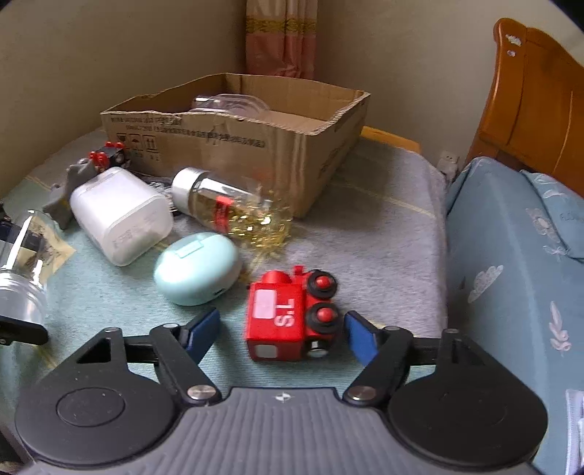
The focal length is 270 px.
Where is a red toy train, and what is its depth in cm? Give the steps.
Pixel: (295, 322)
Endpoints: (247, 313), (339, 313)
Size in pixels = 339 - 247 = 92 px
Physical size ~ 4.8 cm
Distance from the camera = focal length * physical size / size in pixels = 270 * 4.8 / 92 = 14.1 cm
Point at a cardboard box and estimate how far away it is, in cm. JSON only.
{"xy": [291, 149], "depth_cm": 18.1}
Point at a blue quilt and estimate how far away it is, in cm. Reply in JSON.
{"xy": [515, 289], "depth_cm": 37.2}
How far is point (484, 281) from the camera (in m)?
0.50
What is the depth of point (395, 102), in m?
0.95
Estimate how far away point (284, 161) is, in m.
0.19
